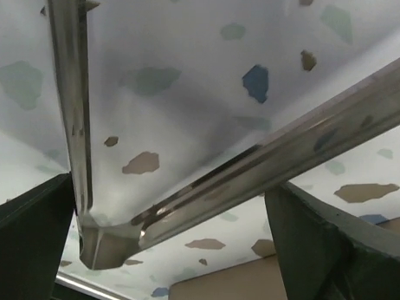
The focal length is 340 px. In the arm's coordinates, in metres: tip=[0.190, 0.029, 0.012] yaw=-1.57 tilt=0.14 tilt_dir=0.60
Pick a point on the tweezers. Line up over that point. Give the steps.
Tweezers: at (70, 43)
Where the gripper would land: (169, 173)
Gap right in the image ≈ -0.032 m
Gap up in the image ≈ 0.063 m
Image right, in the arm's axes = (cos(yaw), sin(yaw)) = (cos(-1.57), sin(-1.57)) = (0.001, -1.000)
Image up, in the arm's axes = (-sin(yaw), cos(yaw)) = (1.000, 0.001)
Move = gap right × image right + gap up × image up = -0.032 × (0.001, -1.000) + 0.063 × (1.000, 0.001) = (0.063, 0.032) m
New position = tip + move = (0.190, 0.029) + (0.063, 0.032) = (0.253, 0.061) m
Length of the move = √(0.063² + 0.032²) = 0.071 m
Lined up before moving (within 0.02 m)? 0.071 ≥ 0.02, so no
